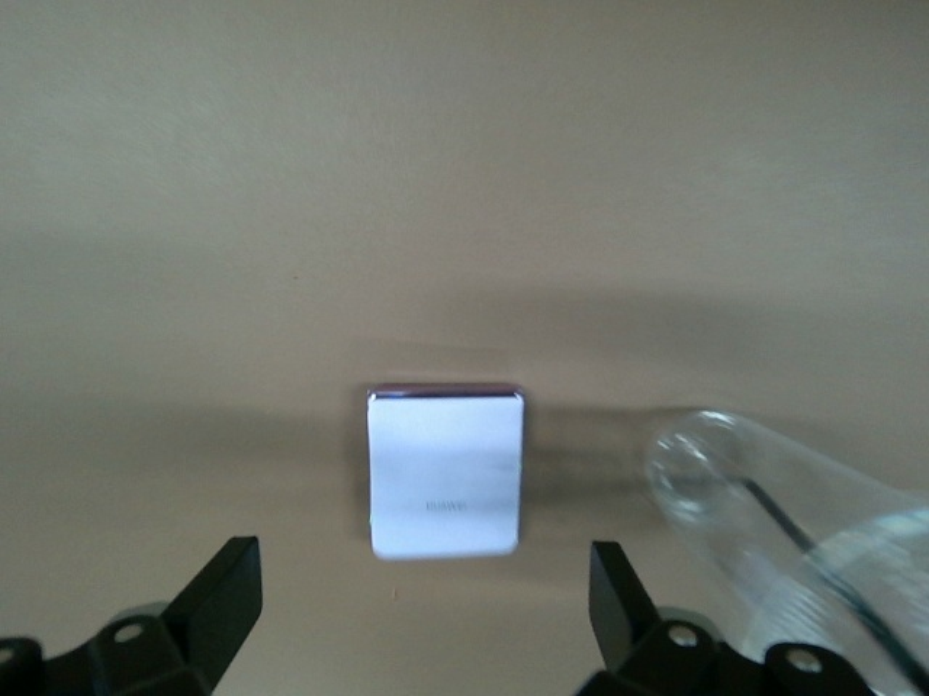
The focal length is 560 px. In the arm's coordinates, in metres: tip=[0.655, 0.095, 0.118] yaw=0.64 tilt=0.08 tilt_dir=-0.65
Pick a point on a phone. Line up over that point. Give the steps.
Phone: pixel (446, 470)
Going straight down, the gripper lands at: (438, 431)
Gap right in the image: about 0.003 m
Gap up in the image: about -0.021 m
Image right, in the arm's axes = (cos(yaw), sin(yaw)) = (cos(0.64), sin(0.64)) = (0.802, 0.597)
Image up, in the arm's axes = (-sin(yaw), cos(yaw)) = (-0.597, 0.802)
Move = gap right * image right + gap up * image up = 0.003 * (0.802, 0.597) + (-0.021) * (-0.597, 0.802) = (0.015, -0.015) m
Target = tip + move = (0.655, 0.095) + (0.015, -0.015) = (0.670, 0.080) m
Distance to move = sqrt(0.015^2 + (-0.015)^2) = 0.021 m
Lined up to begin with (within 0.02 m)? 0.021 >= 0.02, so no
